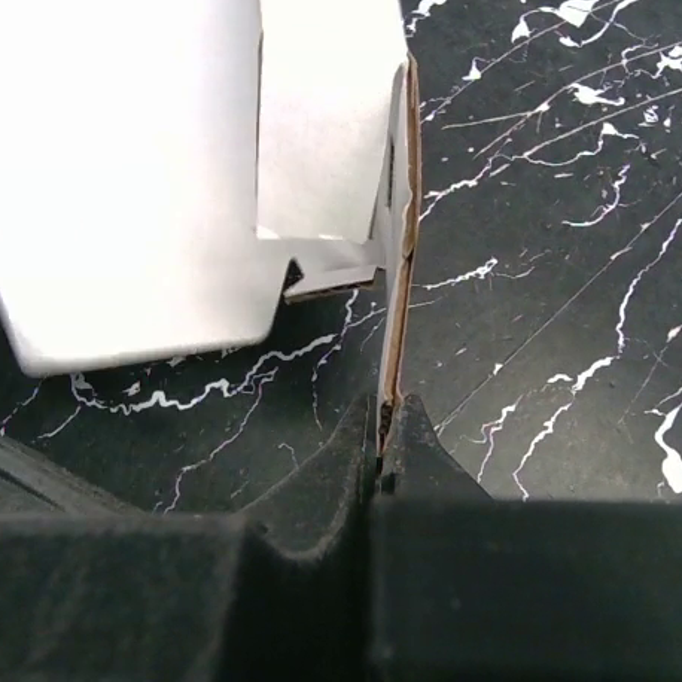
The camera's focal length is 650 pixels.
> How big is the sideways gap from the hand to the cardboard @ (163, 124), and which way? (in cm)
6.3 cm left
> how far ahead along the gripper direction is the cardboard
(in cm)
7.7 cm
